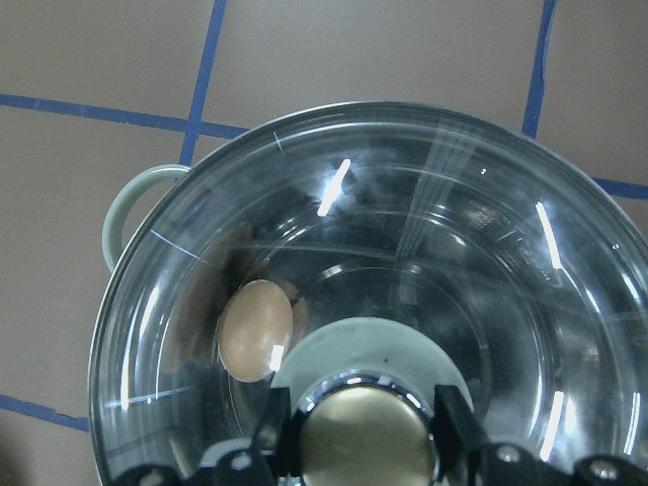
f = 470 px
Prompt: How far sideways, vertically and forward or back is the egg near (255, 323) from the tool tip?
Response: left by 52 mm, up by 1 mm, forward by 105 mm

